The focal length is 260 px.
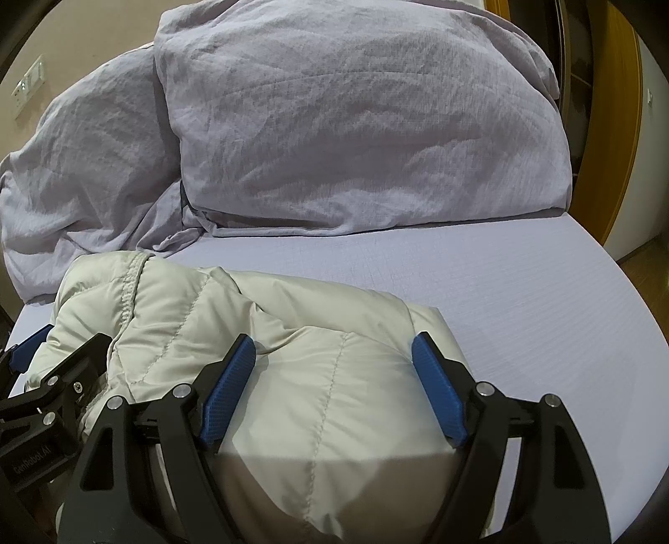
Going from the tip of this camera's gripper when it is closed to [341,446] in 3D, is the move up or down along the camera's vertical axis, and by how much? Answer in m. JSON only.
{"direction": "down", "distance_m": 0.020}

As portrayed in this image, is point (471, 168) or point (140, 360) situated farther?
point (471, 168)

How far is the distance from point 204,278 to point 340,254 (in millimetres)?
148

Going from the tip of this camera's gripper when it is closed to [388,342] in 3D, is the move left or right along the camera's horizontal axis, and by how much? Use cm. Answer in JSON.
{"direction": "right", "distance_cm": 2.5}

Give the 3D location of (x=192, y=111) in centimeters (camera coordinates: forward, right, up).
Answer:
(21.1, -15.4, 17.7)

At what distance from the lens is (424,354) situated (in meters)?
0.10

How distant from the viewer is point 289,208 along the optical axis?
0.871 ft

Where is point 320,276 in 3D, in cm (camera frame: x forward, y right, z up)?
(23.4, -1.2, -0.4)

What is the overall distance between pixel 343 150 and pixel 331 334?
0.18 meters

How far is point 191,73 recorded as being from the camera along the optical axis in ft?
0.60

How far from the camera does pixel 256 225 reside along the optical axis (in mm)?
289

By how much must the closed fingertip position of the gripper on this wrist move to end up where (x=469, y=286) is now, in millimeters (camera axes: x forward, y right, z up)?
(71, 116, 24)

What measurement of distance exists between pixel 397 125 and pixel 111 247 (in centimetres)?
39.9

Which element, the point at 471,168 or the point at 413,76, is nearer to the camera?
the point at 413,76

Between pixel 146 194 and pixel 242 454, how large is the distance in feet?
1.18

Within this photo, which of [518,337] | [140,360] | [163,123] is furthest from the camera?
[163,123]

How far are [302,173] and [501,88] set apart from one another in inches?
10.05

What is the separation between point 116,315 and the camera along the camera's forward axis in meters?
0.10

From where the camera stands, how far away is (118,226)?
0.886 feet

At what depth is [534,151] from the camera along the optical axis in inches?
8.74

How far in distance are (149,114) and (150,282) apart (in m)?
0.29

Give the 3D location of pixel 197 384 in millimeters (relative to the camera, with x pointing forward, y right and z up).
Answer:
(72, -46, -38)

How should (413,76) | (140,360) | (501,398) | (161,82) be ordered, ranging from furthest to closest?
(161,82) > (413,76) > (140,360) > (501,398)

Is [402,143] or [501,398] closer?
[501,398]

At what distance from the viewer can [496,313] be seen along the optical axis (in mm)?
175

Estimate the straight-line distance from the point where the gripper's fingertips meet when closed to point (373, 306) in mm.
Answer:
27

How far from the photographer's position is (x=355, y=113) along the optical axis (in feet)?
0.66
